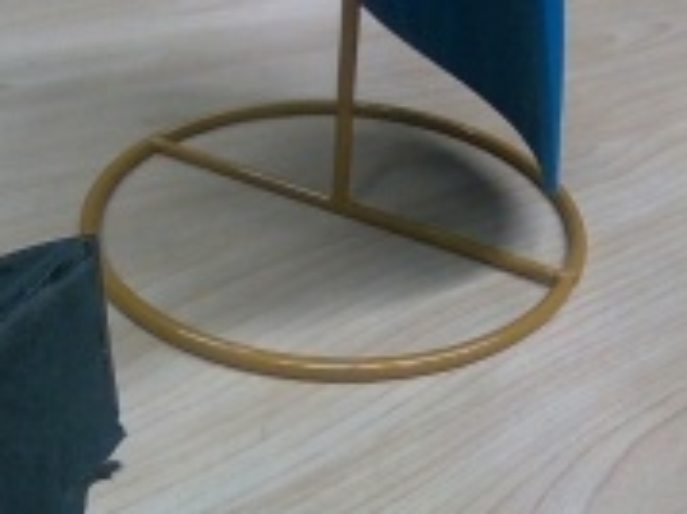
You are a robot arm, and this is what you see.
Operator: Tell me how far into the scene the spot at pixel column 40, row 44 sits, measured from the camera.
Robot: From the lens, the spot at pixel column 40, row 44 is about 37.7 cm away.
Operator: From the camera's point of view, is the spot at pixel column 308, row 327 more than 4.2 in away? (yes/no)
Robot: Yes
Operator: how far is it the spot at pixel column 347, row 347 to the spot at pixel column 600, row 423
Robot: As the crow flies, the spot at pixel column 347, row 347 to the spot at pixel column 600, row 423 is 6.6 cm.
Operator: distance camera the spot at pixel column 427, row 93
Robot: The z-distance from the camera to the spot at pixel column 427, row 93 is 35.5 cm.
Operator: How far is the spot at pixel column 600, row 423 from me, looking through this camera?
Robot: The camera sees the spot at pixel column 600, row 423 at a depth of 19.6 cm.
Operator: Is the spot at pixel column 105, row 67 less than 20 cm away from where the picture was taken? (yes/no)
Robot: No
